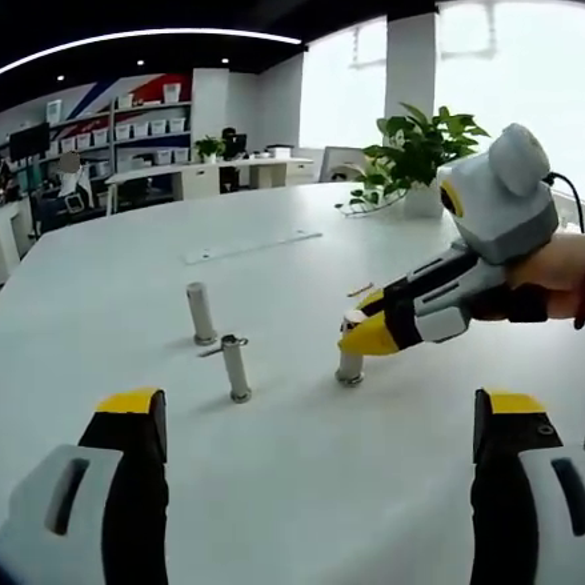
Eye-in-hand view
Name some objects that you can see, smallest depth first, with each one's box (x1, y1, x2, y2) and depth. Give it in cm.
1. green potted plant: [349, 103, 489, 217], 72.8 cm
2. white desk: [105, 157, 313, 216], 263.5 cm
3. green potted plant: [195, 136, 225, 163], 306.0 cm
4. white storage bin: [115, 124, 131, 140], 367.6 cm
5. white storage bin: [133, 121, 149, 139], 388.9 cm
6. white storage bin: [164, 84, 181, 104], 400.5 cm
7. white storage bin: [151, 119, 167, 135], 406.0 cm
8. white storage bin: [173, 148, 189, 164], 445.6 cm

